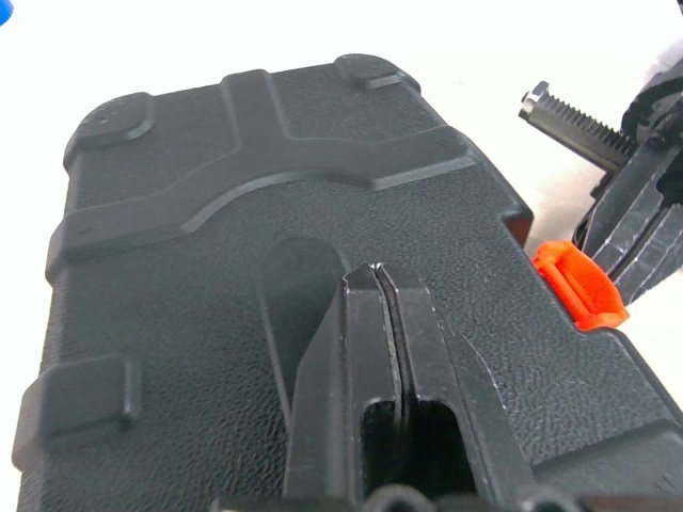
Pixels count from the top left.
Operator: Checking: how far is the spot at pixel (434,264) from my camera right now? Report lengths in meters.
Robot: 0.112
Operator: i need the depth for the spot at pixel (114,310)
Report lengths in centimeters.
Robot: 10.7
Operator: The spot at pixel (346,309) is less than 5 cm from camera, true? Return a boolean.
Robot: false
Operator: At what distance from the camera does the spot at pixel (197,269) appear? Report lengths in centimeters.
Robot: 11.3
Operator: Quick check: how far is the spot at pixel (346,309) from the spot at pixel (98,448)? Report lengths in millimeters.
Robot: 62
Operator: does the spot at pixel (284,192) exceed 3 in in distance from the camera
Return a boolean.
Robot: true
